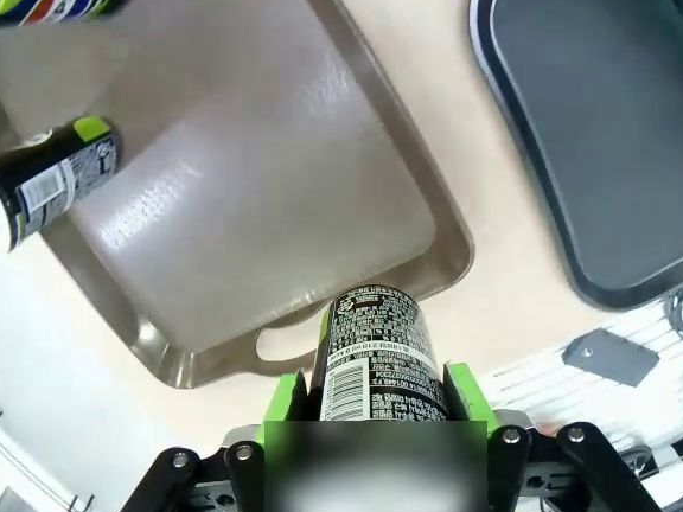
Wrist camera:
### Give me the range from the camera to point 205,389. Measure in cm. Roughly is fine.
38 centimetres

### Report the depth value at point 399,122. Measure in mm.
243 millimetres

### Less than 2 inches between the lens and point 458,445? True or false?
false

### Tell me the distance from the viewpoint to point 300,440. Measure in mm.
102 millimetres

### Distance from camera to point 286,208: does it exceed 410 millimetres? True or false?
false

